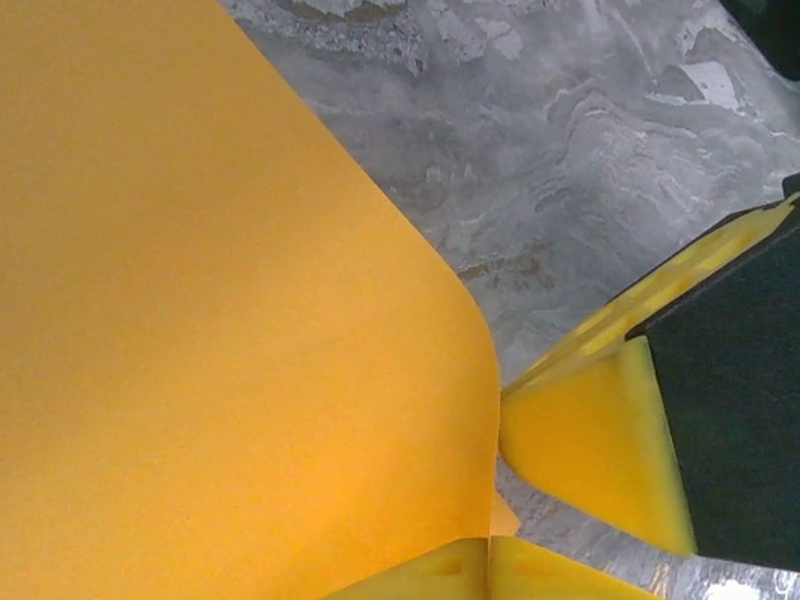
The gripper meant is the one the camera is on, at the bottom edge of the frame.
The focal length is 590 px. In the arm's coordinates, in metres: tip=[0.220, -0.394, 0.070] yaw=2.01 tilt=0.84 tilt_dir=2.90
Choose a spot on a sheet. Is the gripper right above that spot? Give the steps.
Sheet: pixel (183, 365)
Spot straight below the gripper: (356, 535)
Offset right in the image ≈ -0.038 m
Offset up in the image ≈ 0.036 m
Image right, in the arm's axes = (cos(yaw), sin(yaw)) = (cos(2.01), sin(2.01)) = (-0.425, 0.905)
Image up, in the arm's axes = (-sin(yaw), cos(yaw)) = (-0.905, -0.425)
Move = offset right × image right + offset up × image up = -0.038 × (-0.425, 0.905) + 0.036 × (-0.905, -0.425) = (-0.016, -0.050) m
Goal = tip + move = (0.220, -0.394) + (-0.016, -0.050) = (0.204, -0.444) m
Length of the move = √((-0.016)² + (-0.050)²) = 0.052 m
Lined up (within 0.02 m)? 0.052 ≥ 0.02, so no
